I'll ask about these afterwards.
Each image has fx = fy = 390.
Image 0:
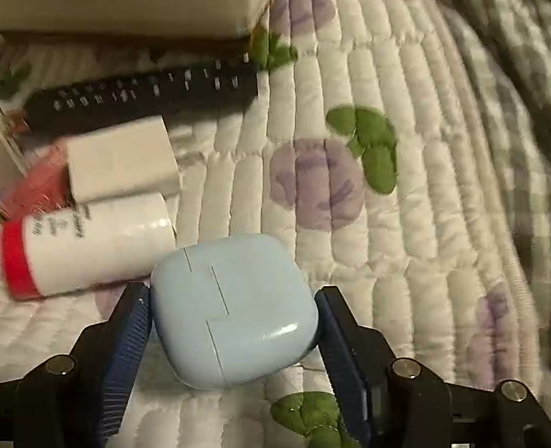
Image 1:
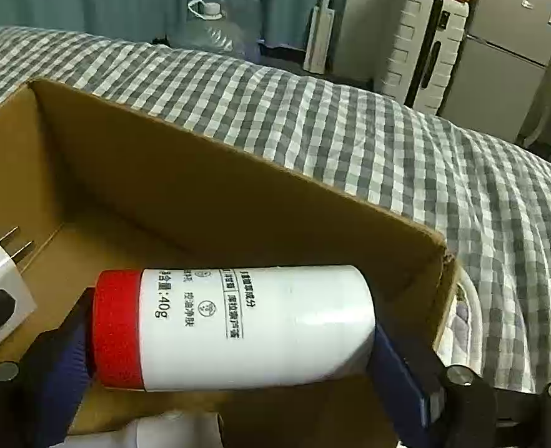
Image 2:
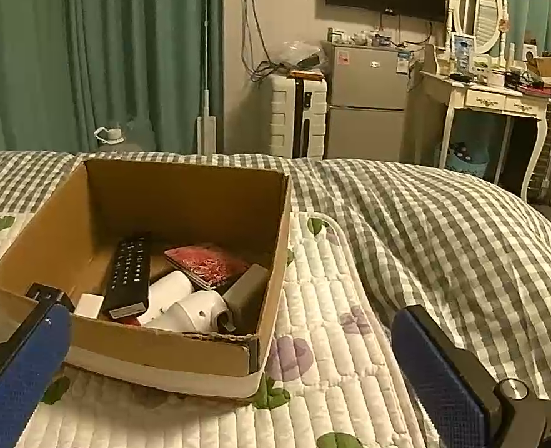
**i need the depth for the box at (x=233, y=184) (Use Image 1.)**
0.159 meters

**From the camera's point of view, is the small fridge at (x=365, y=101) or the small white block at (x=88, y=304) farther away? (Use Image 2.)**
The small fridge

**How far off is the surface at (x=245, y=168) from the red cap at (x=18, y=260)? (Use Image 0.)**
0.113 meters

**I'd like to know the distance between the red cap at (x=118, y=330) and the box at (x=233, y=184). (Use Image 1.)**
0.085 meters

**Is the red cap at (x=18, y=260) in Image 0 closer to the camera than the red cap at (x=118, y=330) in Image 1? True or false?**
False

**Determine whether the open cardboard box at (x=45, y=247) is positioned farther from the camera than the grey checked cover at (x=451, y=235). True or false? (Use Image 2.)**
False

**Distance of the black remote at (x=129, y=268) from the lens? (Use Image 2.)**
0.345 meters

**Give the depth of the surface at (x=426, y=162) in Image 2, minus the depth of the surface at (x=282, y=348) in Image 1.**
2.085 meters

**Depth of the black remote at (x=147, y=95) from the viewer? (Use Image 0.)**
0.196 meters

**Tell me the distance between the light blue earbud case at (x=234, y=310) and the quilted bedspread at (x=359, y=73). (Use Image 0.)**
0.147 meters

